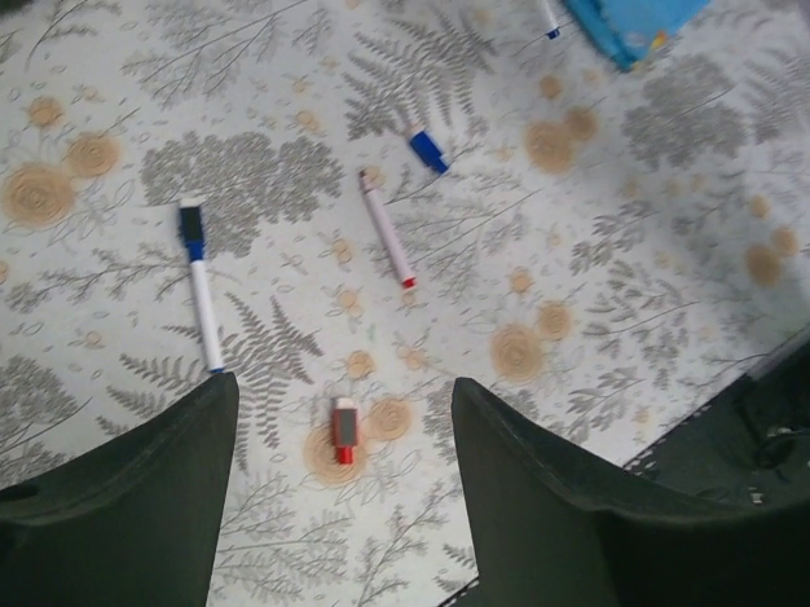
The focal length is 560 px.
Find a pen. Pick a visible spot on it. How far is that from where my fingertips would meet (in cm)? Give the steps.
Where the fingertips would meet: at (347, 386), depth ≈ 14.9 cm
Pen: at (374, 201), depth ≈ 38.1 cm
Forward = object depth − fingertip depth = 38.1 − 14.9 = 23.2 cm
Right of the fingertips ≈ 1.5 cm
Down from the fingertips ≈ -9.7 cm
Distance = √(forward² + right² + down²) = √(23.2² + 1.5² + (-9.7)²) = 25.2 cm
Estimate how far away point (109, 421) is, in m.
0.315
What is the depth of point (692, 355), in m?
0.436
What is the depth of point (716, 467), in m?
0.417
